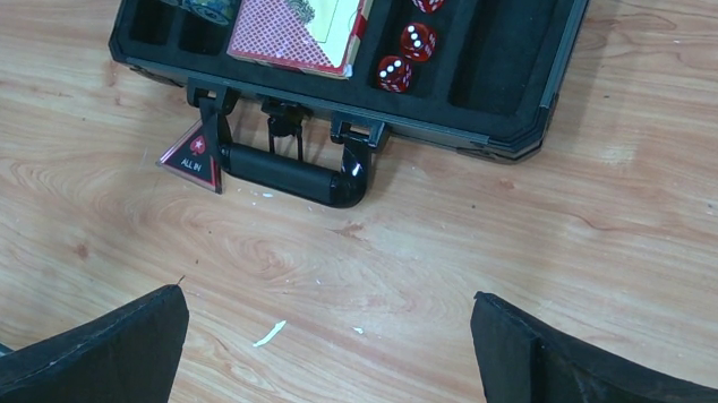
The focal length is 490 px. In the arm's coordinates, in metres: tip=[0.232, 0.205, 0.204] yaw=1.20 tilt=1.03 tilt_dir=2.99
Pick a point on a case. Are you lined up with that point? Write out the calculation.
Case: pixel (476, 106)
Where the gripper would land, going straight down: (437, 295)
Offset right in the image: about 0.033 m
Offset up in the image: about 0.114 m
Image right, in the arm's axes = (cos(yaw), sin(yaw)) = (cos(1.20), sin(1.20)) = (0.362, 0.932)
Image up, in the arm's axes = (-sin(yaw), cos(yaw)) = (-0.932, 0.362)
Move = offset right * image right + offset up * image up = 0.033 * (0.362, 0.932) + 0.114 * (-0.932, 0.362) = (-0.094, 0.072) m
Goal = tip + move = (0.232, 0.205) + (-0.094, 0.072) = (0.138, 0.277) m
Distance to move = sqrt((-0.094)^2 + 0.072^2) = 0.118 m
Lined up (within 0.02 m)? 0.118 >= 0.02, so no
